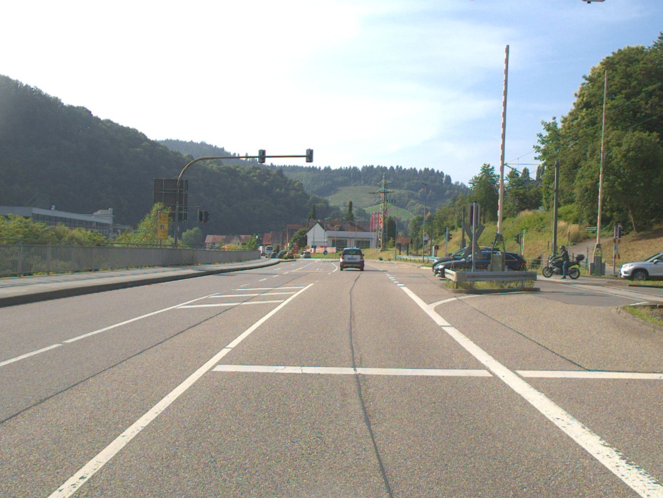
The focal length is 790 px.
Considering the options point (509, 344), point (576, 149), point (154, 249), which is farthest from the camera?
point (576, 149)

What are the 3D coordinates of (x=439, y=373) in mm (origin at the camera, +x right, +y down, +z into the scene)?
(1318, 1439, 9549)

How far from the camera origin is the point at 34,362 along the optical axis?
32.7 feet

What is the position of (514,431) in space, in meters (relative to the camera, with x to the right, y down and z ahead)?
(1.49, 1.42, 6.38)

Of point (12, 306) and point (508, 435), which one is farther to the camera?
point (12, 306)

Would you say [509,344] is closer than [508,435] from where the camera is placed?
No

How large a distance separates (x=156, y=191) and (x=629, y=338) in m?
39.6

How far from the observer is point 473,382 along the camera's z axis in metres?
8.88

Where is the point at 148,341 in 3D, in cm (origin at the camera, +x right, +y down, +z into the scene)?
(-282, 136, 1222)

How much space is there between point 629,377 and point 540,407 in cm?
235

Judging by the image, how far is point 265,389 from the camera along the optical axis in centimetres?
823

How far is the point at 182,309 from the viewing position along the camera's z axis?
18.2 meters

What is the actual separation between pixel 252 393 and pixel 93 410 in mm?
1579

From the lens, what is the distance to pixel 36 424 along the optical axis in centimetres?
660

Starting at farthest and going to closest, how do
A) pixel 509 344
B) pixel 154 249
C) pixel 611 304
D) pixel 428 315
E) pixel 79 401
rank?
pixel 154 249, pixel 611 304, pixel 428 315, pixel 509 344, pixel 79 401

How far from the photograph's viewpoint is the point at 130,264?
38588 millimetres

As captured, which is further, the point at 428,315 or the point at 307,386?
the point at 428,315

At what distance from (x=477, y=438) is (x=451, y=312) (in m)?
12.4

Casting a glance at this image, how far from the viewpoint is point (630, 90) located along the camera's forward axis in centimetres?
7086

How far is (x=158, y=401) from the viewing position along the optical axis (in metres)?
7.67

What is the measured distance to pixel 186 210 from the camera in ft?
162

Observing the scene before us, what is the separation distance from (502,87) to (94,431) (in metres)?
25.8

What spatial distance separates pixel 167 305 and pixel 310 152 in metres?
30.5
